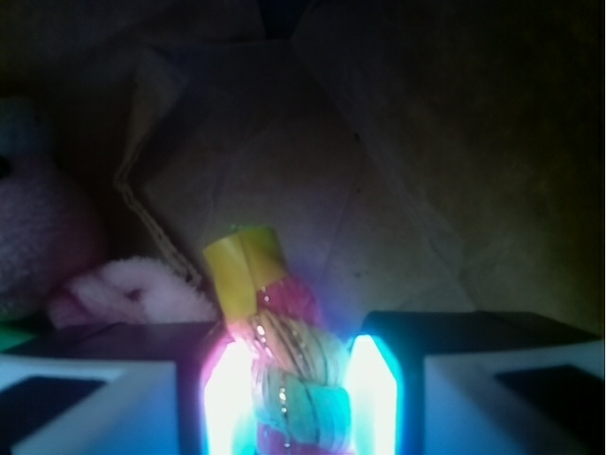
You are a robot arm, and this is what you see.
Q1. How far back from the lens is the point at (14, 70)?
A1. 9.1 cm

